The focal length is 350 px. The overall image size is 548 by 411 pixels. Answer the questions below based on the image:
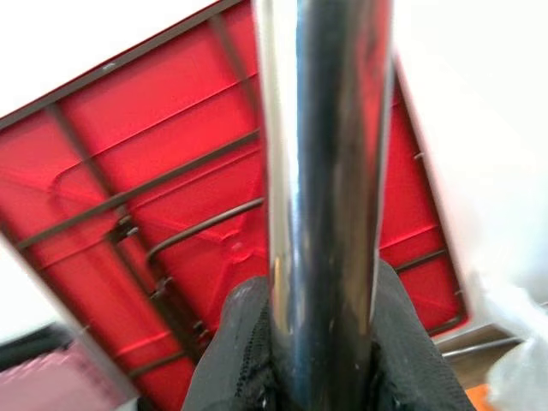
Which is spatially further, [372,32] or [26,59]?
[26,59]

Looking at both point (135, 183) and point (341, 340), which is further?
point (135, 183)

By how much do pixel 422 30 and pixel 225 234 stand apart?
1.845ft

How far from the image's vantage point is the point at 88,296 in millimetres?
790

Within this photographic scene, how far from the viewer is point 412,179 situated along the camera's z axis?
71.3 cm

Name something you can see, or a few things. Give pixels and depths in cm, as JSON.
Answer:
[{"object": "pole", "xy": [321, 170], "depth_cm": 5.6}]

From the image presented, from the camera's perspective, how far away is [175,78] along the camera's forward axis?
627 millimetres

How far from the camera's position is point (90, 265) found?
0.763 meters

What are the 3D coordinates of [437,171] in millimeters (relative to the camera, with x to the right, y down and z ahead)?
(363, -64, 768)

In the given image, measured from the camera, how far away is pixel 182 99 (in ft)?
2.100

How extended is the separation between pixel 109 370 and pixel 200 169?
0.606 m

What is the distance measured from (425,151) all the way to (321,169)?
71.5 centimetres

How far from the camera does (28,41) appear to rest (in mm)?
609

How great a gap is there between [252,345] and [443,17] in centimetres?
78.6

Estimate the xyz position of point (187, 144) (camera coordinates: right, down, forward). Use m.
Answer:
(-0.166, -0.109, 0.670)

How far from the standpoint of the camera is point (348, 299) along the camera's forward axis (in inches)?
2.43

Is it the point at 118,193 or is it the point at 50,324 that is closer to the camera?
the point at 118,193

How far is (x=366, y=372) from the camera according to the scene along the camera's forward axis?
0.066 m
